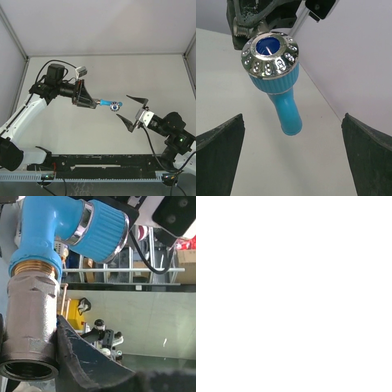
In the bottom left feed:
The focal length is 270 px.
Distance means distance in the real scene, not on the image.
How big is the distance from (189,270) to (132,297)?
36.55 inches

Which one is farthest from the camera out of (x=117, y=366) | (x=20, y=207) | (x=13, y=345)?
(x=20, y=207)

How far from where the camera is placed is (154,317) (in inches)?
192.92

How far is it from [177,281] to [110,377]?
4578mm

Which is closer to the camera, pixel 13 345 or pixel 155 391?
pixel 155 391

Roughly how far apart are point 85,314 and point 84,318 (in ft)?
0.343

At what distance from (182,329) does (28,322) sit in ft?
16.662

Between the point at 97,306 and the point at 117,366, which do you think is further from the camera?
the point at 97,306

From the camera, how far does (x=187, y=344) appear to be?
519.6 centimetres

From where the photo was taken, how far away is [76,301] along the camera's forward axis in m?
4.913

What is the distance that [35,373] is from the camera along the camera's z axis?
119 mm

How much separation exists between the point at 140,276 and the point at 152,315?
28.00 inches

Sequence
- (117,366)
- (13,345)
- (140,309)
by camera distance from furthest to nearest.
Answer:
(140,309), (13,345), (117,366)

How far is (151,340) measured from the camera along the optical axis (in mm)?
5246

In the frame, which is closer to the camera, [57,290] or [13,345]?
[13,345]

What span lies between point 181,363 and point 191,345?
410mm

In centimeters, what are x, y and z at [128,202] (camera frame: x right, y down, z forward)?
(2.9, -9.1, 28.4)

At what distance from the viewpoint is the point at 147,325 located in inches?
198.63

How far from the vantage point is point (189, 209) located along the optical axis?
0.282m

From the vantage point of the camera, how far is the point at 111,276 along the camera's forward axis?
474.3 centimetres

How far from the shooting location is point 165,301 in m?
4.650

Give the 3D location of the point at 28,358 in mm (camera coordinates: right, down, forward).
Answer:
(-27, 25, 105)

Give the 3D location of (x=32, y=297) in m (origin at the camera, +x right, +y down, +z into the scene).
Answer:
(-0.030, 0.002, 0.122)
